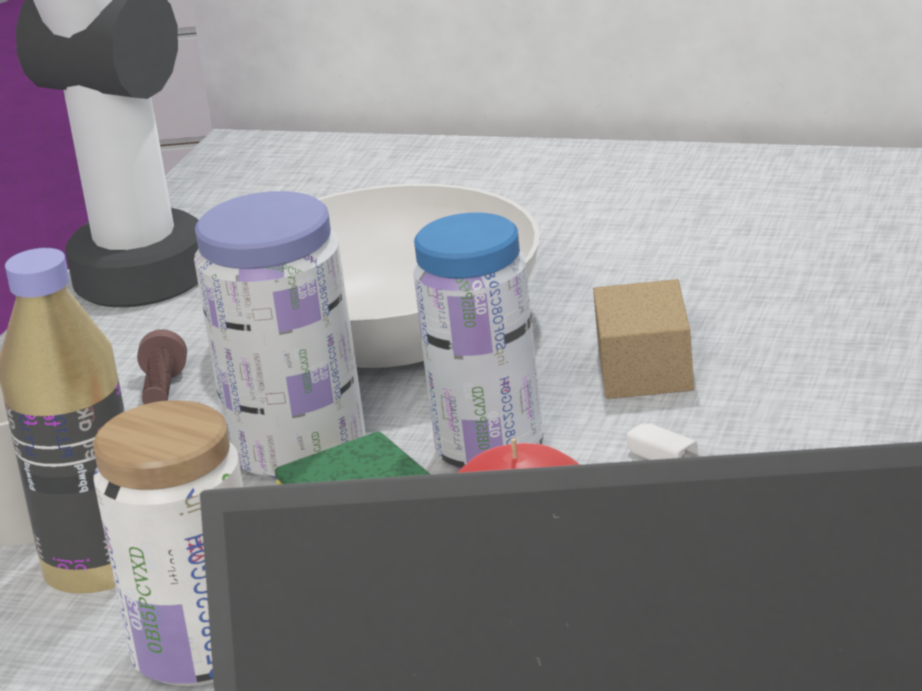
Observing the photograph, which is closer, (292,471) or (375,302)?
(292,471)

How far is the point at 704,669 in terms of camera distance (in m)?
0.906

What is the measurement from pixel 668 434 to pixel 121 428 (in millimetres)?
327

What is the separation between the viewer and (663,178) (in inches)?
64.65

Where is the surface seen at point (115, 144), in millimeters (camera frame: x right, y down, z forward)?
(-223, -130, 1509)

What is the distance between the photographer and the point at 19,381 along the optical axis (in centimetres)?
118.1

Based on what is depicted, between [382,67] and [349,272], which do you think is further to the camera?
[382,67]

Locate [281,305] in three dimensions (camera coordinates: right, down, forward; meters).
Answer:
(-0.097, -0.021, 1.265)

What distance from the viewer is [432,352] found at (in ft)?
4.185

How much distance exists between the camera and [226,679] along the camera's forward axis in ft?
3.028

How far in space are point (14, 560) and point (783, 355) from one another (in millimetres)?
463

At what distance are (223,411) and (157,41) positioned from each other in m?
0.299

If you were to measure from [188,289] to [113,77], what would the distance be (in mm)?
161

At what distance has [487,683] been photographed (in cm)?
91.4

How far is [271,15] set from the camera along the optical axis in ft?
5.838

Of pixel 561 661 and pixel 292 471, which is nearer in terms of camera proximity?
pixel 561 661

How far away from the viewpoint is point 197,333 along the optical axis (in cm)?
149.9

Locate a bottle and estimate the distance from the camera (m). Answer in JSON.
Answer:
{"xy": [58, 418], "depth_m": 1.187}
